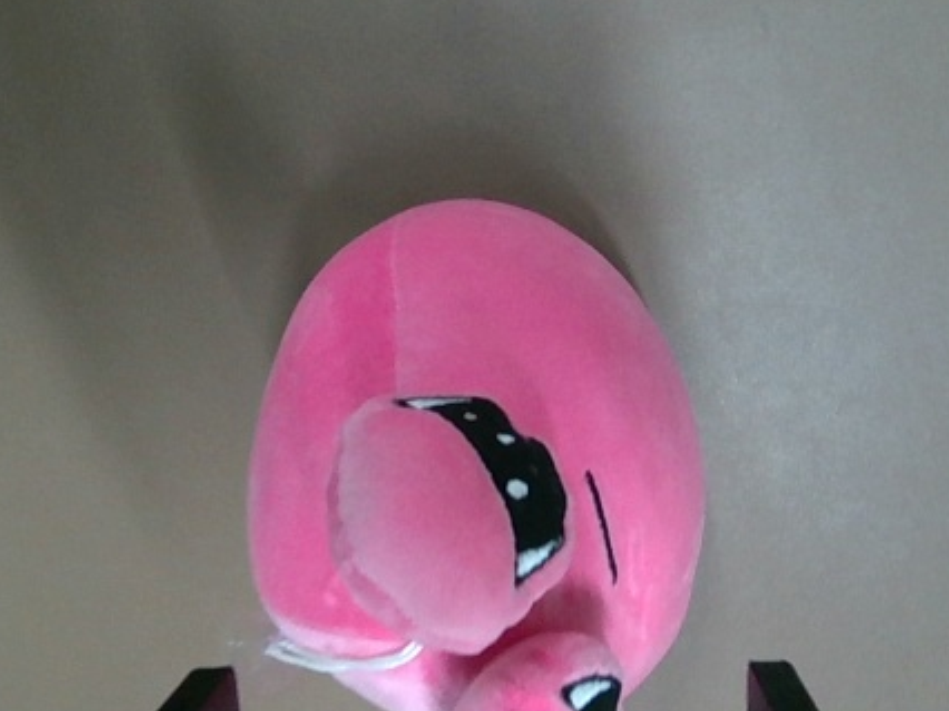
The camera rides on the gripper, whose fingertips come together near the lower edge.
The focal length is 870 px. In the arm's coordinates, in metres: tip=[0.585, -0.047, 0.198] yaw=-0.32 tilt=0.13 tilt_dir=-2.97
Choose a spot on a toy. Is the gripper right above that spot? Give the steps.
Toy: at (482, 431)
Spot straight below the gripper: (506, 638)
Gap right in the picture ≈ -0.008 m
Gap up in the picture ≈ 0.038 m
Picture right, in the arm's axes = (cos(yaw), sin(yaw)) = (cos(-0.32), sin(-0.32)) = (0.949, -0.315)
Picture up, in the arm's axes = (-sin(yaw), cos(yaw)) = (0.315, 0.949)
Move = gap right × picture right + gap up × picture up = -0.008 × (0.949, -0.315) + 0.038 × (0.315, 0.949) = (0.004, 0.039) m
New position = tip + move = (0.585, -0.047) + (0.004, 0.039) = (0.589, -0.008) m
Distance to move = √(0.004² + 0.039²) = 0.039 m
Lined up (within 0.02 m)? 0.039 ≥ 0.02, so no
